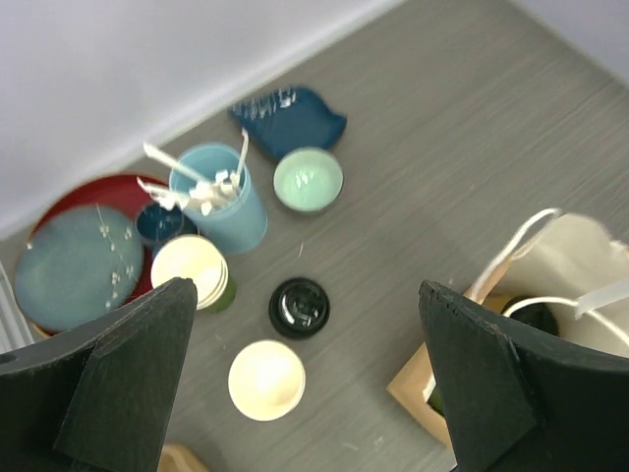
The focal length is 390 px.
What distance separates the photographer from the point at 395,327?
0.577 m

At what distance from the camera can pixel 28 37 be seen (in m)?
0.499

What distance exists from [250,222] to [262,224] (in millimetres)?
58

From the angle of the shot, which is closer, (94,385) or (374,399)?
(94,385)

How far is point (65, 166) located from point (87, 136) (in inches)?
2.91

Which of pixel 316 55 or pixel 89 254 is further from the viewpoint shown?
pixel 316 55

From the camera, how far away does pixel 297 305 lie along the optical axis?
55.2 centimetres

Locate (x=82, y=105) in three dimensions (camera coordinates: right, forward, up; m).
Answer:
(-0.374, 0.612, 0.212)

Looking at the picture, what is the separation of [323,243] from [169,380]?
0.514 meters

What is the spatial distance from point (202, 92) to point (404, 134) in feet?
1.278

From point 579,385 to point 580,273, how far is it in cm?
39.8

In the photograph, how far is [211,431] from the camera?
0.540 m

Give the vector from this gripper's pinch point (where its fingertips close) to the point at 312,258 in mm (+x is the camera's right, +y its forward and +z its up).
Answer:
(-2, 475, -14)

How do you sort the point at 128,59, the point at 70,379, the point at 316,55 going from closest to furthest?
the point at 70,379 → the point at 128,59 → the point at 316,55

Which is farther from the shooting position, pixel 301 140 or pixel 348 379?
pixel 301 140

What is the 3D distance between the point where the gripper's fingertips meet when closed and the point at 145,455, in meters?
0.075

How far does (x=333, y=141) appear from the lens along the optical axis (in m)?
0.669

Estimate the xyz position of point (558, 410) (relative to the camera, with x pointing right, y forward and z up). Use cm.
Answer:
(4.2, 6.7, -3.0)

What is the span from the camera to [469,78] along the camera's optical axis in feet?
2.412

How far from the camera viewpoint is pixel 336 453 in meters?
0.521

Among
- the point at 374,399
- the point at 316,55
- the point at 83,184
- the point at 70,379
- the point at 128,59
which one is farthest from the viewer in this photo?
the point at 316,55

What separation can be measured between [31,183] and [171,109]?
0.273 metres

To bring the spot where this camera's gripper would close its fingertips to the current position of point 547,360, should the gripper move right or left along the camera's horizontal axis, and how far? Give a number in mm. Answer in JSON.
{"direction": "right", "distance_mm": 46}

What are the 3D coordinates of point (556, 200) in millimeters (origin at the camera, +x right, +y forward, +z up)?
(401, 635, 63)

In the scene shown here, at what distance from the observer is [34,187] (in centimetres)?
67.3

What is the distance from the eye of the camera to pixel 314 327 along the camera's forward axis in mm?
545

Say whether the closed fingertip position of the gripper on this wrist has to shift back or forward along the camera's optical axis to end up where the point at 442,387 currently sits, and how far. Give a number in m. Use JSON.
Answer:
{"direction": "back", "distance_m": 0.025}
